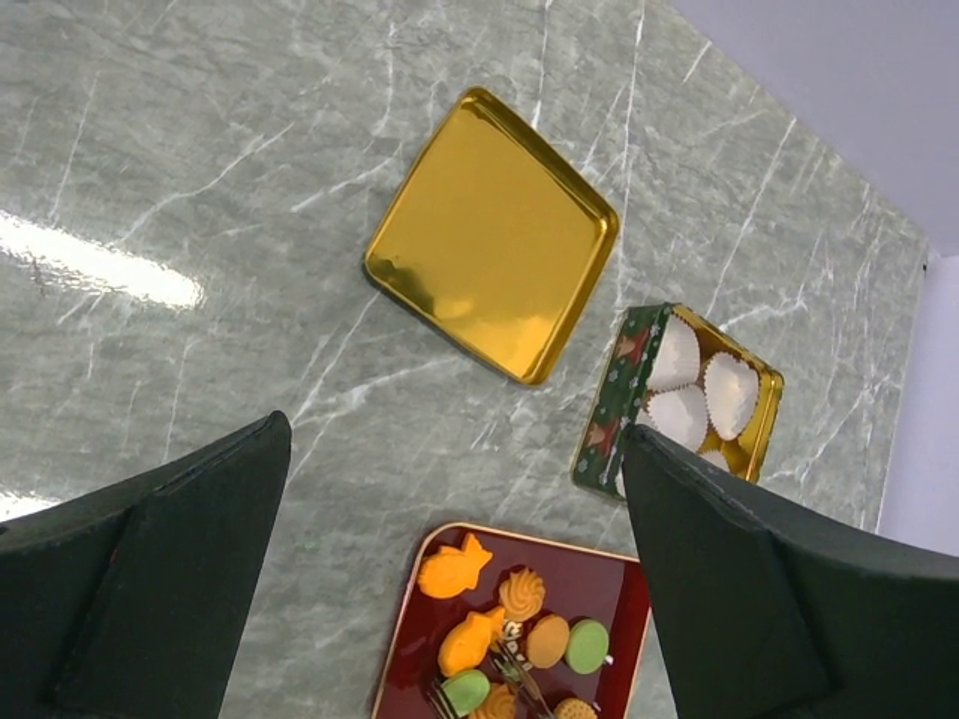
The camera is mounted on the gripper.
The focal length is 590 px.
Seen in this image, does the gripper lie right or left of the red tray at (591, 583)?
Left
Compared to the gold tray at (495, 238), is the red tray at (591, 583) down or up on screen?
Down
Does a forward translation of 150 millimeters carry the gripper's fingertips past the point level with the gold tray at (495, 238)? Answer yes or no.
No
Is a rightward move of the gold tray at (495, 238) required to bring it in line with the stationary gripper? Answer yes or no.
No
Would the fingertips go beyond being level with the red tray at (591, 583) if the gripper moved 60 millimeters the way it points? Answer yes or no.
No
